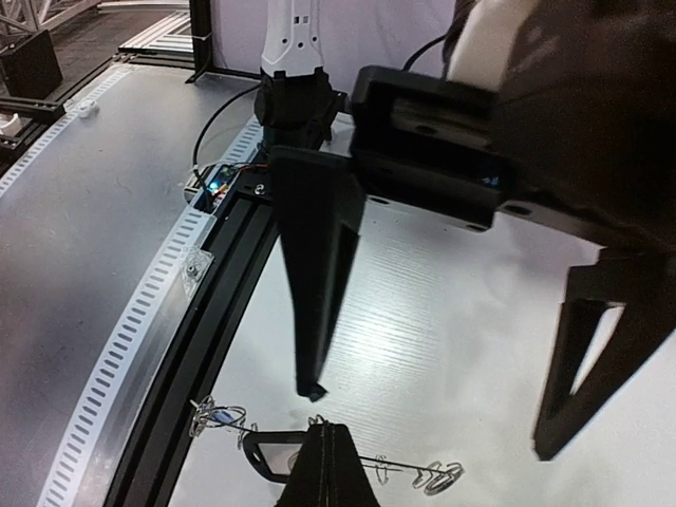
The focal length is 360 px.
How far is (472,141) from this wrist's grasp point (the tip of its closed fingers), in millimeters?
89

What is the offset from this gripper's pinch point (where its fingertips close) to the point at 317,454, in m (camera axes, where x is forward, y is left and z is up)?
(-0.019, 0.003, 0.006)

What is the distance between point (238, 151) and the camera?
51.7 centimetres

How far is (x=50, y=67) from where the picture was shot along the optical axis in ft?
5.92

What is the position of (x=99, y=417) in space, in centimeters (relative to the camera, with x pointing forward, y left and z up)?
(28.3, 22.6, -16.1)

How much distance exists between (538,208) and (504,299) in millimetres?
387

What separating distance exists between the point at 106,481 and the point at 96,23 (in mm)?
4074

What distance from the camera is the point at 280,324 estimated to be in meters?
0.37

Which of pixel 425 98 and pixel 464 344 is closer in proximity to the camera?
pixel 425 98

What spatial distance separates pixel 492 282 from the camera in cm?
43.8

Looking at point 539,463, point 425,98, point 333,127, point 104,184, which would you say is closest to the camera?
point 425,98

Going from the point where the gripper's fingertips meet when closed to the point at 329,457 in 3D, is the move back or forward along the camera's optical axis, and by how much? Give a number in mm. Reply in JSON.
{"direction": "back", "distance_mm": 20}

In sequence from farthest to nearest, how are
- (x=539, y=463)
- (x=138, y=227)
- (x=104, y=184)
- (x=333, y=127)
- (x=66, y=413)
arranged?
(x=333, y=127) → (x=104, y=184) → (x=138, y=227) → (x=539, y=463) → (x=66, y=413)

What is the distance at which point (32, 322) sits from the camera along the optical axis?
0.32 meters

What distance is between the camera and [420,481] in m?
0.29

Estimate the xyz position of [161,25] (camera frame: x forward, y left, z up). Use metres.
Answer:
(0.779, 0.457, 0.622)

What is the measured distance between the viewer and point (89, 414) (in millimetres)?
282

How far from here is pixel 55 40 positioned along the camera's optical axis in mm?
2394

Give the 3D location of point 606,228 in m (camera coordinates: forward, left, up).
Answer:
(0.077, -0.074, 0.007)

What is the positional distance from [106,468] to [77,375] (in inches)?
4.05

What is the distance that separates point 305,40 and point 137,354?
0.38 meters

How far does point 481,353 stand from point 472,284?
9.3cm

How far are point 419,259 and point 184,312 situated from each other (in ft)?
0.94

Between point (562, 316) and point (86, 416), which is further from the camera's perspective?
point (86, 416)

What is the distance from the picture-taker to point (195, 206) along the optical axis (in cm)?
44.8

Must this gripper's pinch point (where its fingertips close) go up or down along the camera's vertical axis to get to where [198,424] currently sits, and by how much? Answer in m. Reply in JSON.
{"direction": "down", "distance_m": 0.109}

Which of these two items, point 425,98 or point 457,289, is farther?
point 457,289
